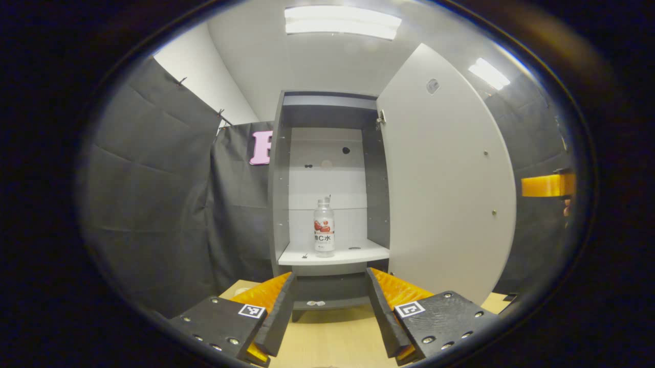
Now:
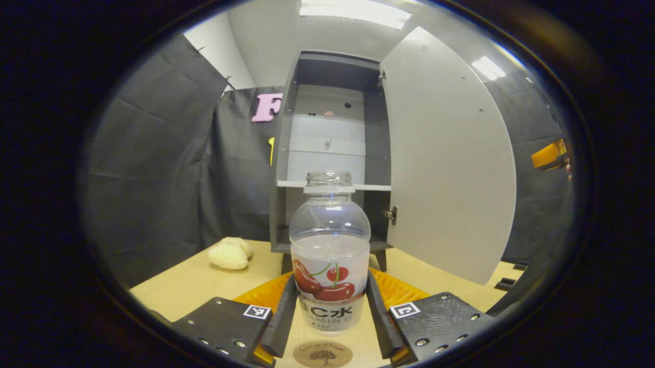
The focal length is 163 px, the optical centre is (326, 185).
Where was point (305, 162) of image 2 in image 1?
[305, 221]
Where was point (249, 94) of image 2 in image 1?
[244, 132]
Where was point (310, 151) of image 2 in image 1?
[310, 208]
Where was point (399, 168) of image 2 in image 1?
[399, 240]
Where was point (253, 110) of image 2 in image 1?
[250, 150]
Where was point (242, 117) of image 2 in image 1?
[240, 160]
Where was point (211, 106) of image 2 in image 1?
[207, 147]
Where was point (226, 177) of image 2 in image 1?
[231, 224]
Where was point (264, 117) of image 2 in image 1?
[262, 159]
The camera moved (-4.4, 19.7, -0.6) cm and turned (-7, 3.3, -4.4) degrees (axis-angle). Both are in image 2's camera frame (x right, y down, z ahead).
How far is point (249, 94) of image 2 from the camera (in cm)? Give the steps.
Match in image 1: (244, 132)
Lens distortion: too large to triangulate
Estimated depth ≈ 113.4 cm
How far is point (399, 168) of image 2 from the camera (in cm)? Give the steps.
Match in image 1: (399, 240)
Lens distortion: too large to triangulate
Estimated depth ≈ 44.5 cm
